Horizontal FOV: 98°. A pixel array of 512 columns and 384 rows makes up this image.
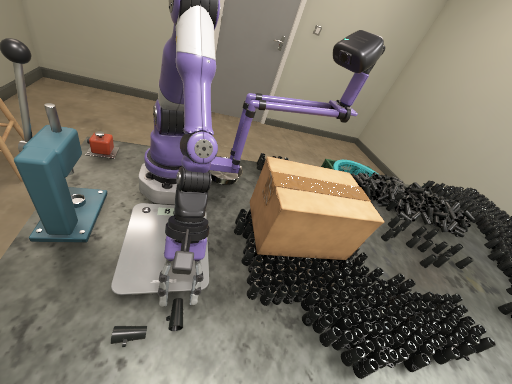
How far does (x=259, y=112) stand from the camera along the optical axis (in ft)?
10.383

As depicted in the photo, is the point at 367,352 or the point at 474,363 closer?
the point at 367,352

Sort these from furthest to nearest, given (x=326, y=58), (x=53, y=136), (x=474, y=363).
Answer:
(x=326, y=58) → (x=474, y=363) → (x=53, y=136)

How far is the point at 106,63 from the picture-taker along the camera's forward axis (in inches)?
96.29

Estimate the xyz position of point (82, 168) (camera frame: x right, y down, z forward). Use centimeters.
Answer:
(-45.5, -6.2, 58.4)

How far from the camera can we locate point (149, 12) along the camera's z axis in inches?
87.88

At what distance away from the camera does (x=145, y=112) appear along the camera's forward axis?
2.501 m

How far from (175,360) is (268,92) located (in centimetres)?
310.9

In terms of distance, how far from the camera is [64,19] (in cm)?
215.0

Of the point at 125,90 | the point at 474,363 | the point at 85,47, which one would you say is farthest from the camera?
the point at 125,90

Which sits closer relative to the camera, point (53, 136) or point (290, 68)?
point (53, 136)

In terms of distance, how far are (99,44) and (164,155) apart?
2.724 metres

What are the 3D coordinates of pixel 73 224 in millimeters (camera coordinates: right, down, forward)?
(-355, 63, 434)

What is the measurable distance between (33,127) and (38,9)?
123.4cm

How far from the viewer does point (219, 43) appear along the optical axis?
252.1cm

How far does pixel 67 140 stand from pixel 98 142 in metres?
0.267

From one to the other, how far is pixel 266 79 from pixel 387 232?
2.689 metres

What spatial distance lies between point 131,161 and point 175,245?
432 mm

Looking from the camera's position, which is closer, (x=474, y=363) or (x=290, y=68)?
(x=474, y=363)

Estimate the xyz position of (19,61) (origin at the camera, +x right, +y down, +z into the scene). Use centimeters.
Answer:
(-34.0, -18.8, 32.0)

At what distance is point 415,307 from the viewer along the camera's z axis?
0.519m

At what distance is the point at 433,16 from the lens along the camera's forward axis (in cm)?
275.1

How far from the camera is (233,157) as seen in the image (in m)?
0.618
